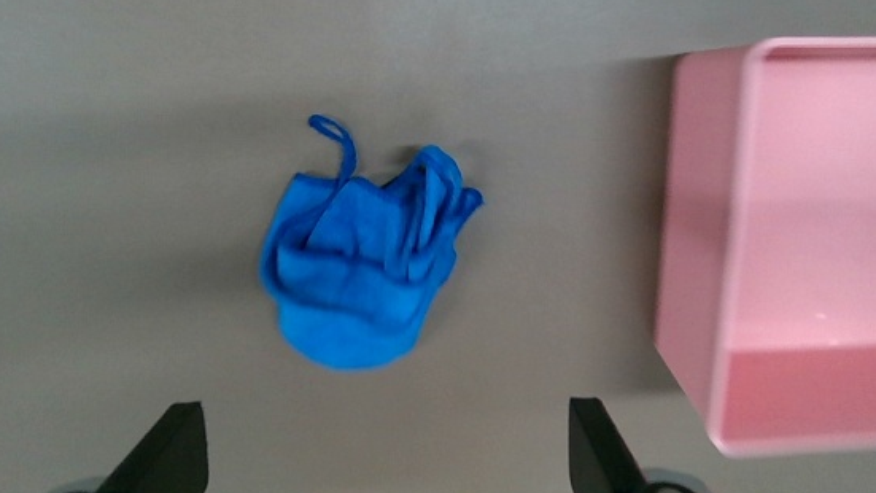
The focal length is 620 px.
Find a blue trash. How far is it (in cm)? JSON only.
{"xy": [358, 255], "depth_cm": 40.3}
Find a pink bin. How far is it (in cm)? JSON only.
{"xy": [797, 296], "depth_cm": 44.7}
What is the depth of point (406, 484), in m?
0.465
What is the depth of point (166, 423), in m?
0.137
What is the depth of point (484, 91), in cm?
40.0
